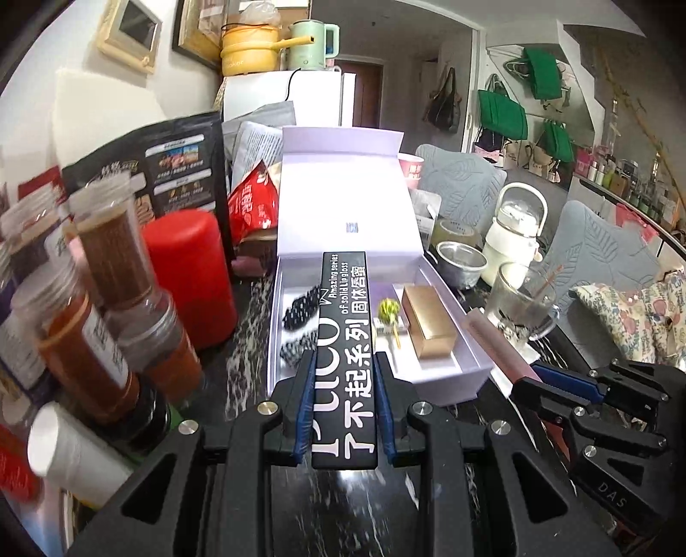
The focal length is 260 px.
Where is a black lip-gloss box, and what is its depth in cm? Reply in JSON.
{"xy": [344, 435], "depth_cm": 8.9}
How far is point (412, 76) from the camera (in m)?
2.278
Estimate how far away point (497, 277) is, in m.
0.271
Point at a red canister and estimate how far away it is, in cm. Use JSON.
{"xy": [184, 240], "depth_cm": 21.8}
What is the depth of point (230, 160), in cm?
54.8
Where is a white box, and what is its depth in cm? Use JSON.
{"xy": [341, 177], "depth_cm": 42.4}
